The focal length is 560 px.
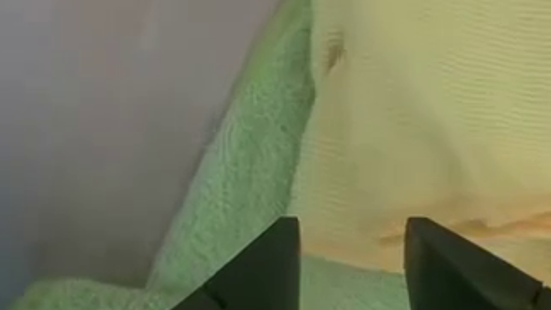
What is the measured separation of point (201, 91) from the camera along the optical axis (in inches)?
6.70

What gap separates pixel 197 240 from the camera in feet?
0.557

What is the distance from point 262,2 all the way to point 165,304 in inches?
3.72

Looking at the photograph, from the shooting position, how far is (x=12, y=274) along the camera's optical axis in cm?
16.3

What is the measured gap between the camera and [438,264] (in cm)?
8.4

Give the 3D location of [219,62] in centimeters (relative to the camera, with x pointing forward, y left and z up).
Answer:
(17.1, 1.7, 2.8)

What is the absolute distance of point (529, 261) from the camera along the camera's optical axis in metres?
0.180

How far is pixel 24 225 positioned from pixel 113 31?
6.2cm

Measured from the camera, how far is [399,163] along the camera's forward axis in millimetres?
166

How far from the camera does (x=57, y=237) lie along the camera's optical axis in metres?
0.164

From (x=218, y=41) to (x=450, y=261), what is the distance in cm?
11.1

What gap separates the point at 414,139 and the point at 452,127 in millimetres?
12

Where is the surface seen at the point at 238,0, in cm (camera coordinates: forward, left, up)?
(17.1, 1.1, 4.8)

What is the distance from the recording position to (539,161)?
6.53 inches

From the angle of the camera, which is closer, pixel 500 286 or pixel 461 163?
pixel 500 286

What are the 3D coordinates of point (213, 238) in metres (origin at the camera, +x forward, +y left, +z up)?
(0.170, 0.019, -0.025)

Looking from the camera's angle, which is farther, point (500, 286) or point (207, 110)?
point (207, 110)

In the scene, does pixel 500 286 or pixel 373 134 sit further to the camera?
pixel 373 134

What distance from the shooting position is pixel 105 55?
0.165 metres

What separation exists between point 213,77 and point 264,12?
2.6 cm
